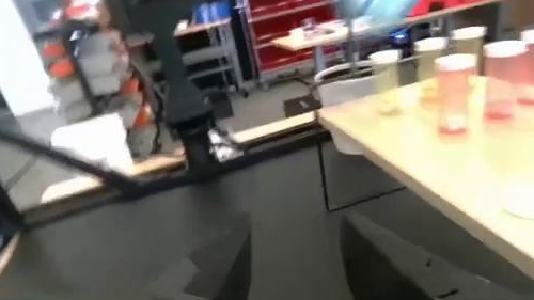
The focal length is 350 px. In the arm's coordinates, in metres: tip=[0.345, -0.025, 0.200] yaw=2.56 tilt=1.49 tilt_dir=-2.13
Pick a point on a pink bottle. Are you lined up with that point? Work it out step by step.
Pink bottle: at (503, 52)
Where the gripper would land if it went straight down: below the picture
Offset right in the picture ≈ 0.188 m
Offset up in the picture ≈ 0.205 m
Picture right, in the arm's axes = (cos(yaw), sin(yaw)) = (cos(2.56), sin(2.56)) = (-0.836, 0.549)
Picture up, in the arm's axes = (-sin(yaw), cos(yaw)) = (-0.549, -0.836)
Move = offset right × picture right + offset up × picture up = 0.188 × (-0.836, 0.549) + 0.205 × (-0.549, -0.836) = (-0.270, -0.068) m
Target = tip + move = (0.345, -0.025) + (-0.270, -0.068) = (0.075, -0.093) m
Distance to move = √((-0.270)² + (-0.068)²) = 0.278 m
Lined up (within 0.02 m)? 0.278 ≥ 0.02, so no
